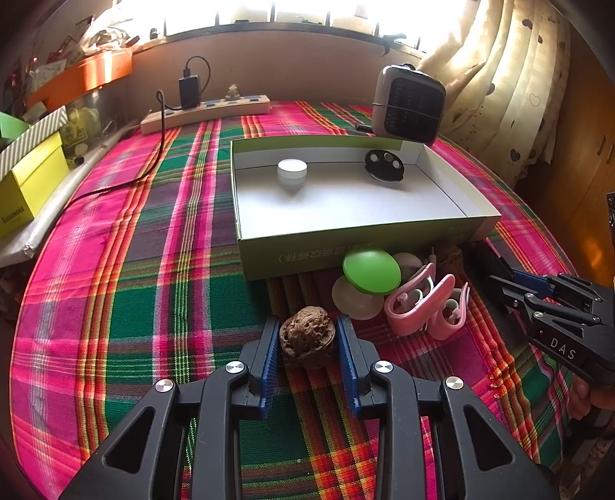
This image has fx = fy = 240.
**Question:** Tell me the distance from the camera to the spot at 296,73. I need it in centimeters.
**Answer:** 46.0

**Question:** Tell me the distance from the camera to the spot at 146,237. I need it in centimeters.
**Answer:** 16.1

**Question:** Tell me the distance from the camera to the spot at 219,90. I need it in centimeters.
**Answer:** 45.0

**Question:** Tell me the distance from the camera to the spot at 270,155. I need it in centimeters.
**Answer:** 22.4

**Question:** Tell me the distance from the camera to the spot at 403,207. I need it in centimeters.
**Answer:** 21.1

